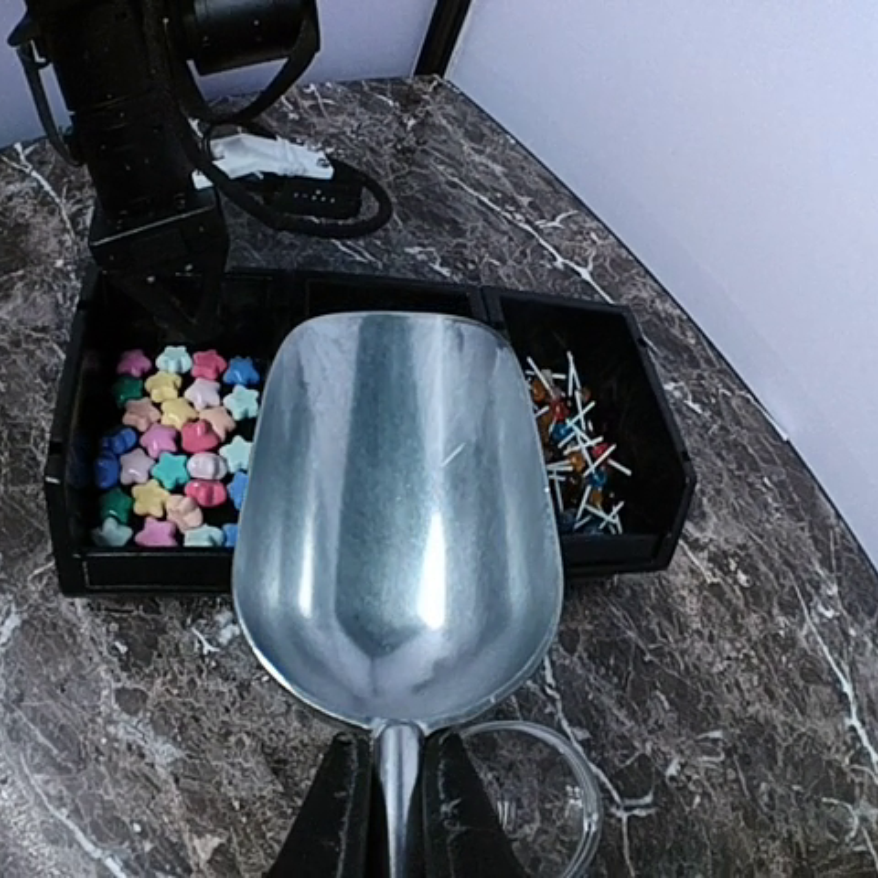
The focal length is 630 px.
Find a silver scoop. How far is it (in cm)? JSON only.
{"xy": [399, 580], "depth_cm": 11.7}
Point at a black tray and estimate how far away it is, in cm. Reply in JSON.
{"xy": [266, 302], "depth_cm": 35.9}
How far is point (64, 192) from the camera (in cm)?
45.1
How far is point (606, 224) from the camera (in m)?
0.648
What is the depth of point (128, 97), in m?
0.235
